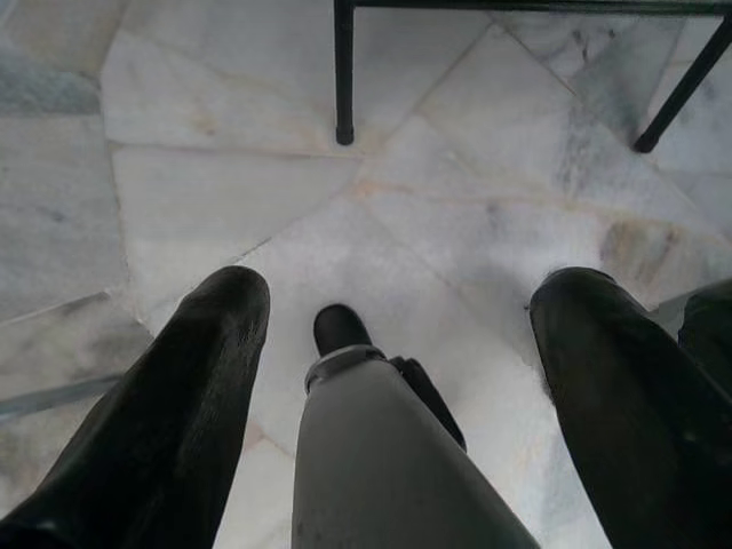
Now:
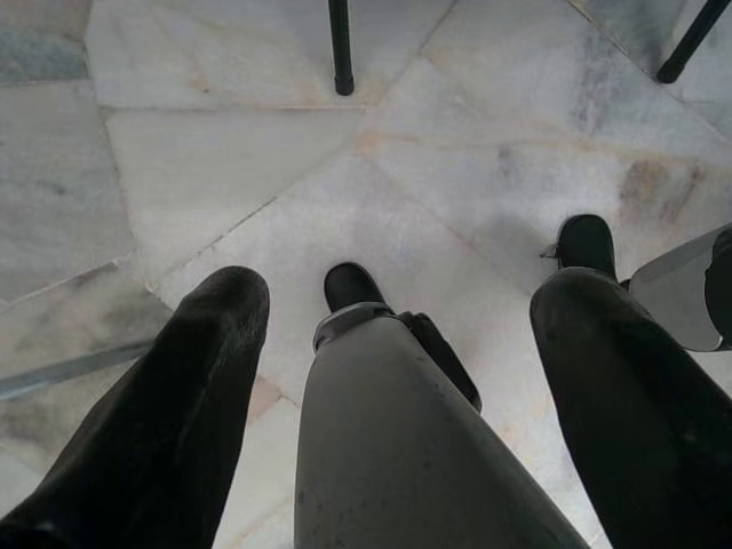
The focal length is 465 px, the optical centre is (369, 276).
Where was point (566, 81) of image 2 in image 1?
[552, 145]
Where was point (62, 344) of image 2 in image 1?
[43, 372]
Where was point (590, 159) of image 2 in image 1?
[573, 218]
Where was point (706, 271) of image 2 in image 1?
[679, 331]
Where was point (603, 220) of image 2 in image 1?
hidden
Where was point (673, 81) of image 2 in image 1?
[648, 152]
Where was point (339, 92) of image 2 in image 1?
[339, 141]
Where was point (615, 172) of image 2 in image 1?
[596, 231]
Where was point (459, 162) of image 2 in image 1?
[449, 214]
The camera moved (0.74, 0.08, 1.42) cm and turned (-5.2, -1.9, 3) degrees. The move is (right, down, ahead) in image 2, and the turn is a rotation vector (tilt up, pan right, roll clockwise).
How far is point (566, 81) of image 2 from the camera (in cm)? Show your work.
In image 1: (552, 145)
Lens distortion: small
Without the rotation = (552, 145) rotated by (5.2, 1.9, -3) degrees = (568, 86)
Disparity in y = 86 - 81 = 5 px, too small to triangulate
Depth by eye ≈ 57.6 cm
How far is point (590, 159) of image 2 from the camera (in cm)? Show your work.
In image 1: (573, 218)
Lens distortion: small
Without the rotation = (573, 218) rotated by (5.2, 1.9, -3) degrees = (591, 162)
Disparity in y = 162 - 159 = 3 px, too small to triangulate
Depth by eye ≈ 58.7 cm
